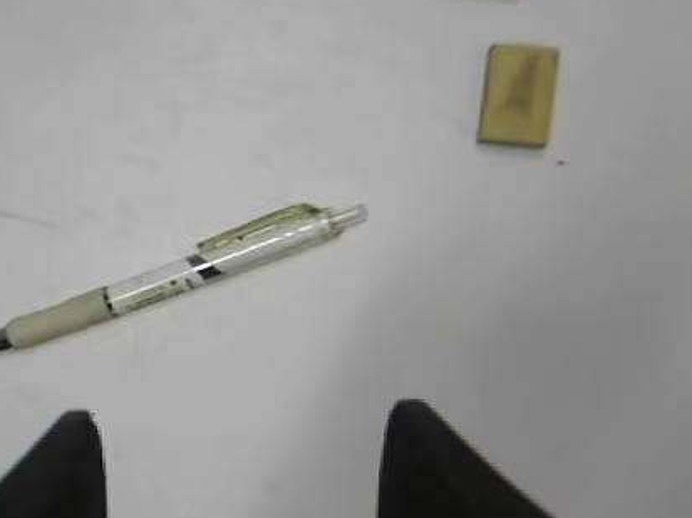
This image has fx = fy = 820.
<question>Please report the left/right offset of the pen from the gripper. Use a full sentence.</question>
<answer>The horizontal offset in the image from the tool tip to the pen is 2.3 cm left.</answer>
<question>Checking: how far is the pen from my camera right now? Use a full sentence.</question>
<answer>The photo places the pen at a depth of 28.0 cm.</answer>
